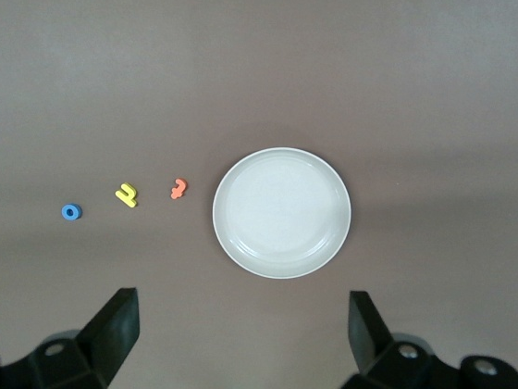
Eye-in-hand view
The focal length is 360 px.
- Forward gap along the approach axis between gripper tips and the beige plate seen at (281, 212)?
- roughly 0.367 meters
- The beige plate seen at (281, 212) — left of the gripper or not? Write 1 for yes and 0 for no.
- 0
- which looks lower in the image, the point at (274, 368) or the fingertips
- the point at (274, 368)
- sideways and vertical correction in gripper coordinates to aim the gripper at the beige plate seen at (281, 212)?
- 0.031 meters to the right; 0.049 meters down
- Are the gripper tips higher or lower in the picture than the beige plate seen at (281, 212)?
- lower
